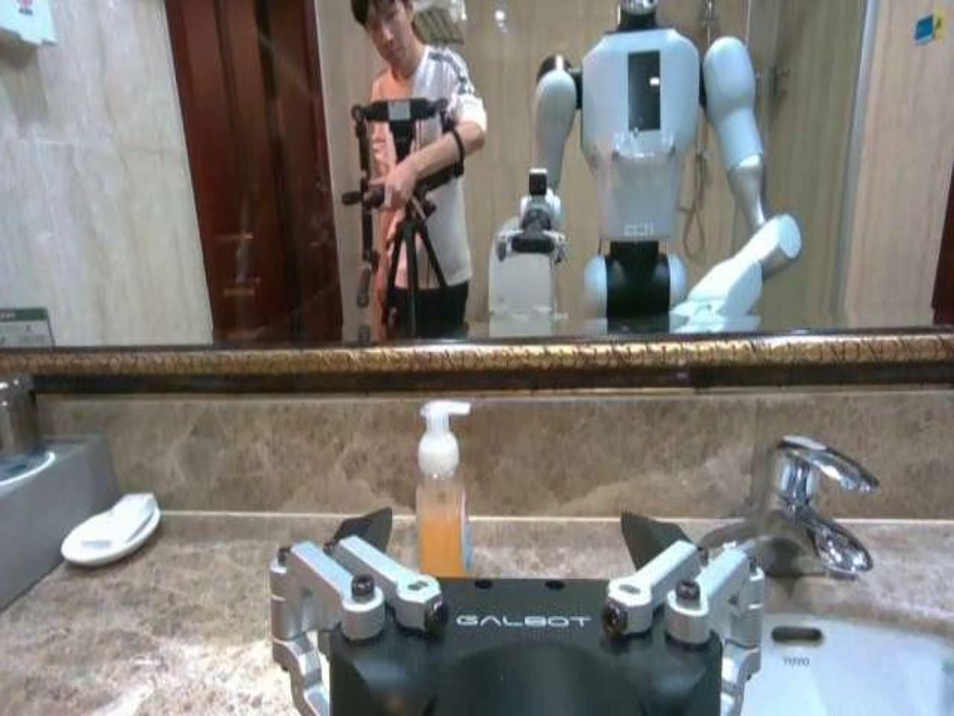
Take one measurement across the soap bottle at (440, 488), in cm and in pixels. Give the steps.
Actual span ≈ 4.8 cm
Edges: (416, 488), (463, 488)
Span in pixels = 463 − 416 = 47 px
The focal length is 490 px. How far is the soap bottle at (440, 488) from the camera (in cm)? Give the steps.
Depth = focal length × actual span ÷ span in pixels = 490 × 4.8 ÷ 47 = 50.0 cm
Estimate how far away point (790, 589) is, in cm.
48.9
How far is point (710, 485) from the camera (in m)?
0.570
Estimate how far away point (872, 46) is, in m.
1.822
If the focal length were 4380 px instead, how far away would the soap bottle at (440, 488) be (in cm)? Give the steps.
Depth = focal length × actual span ÷ span in pixels = 4380 × 4.8 ÷ 47 = 447.3 cm
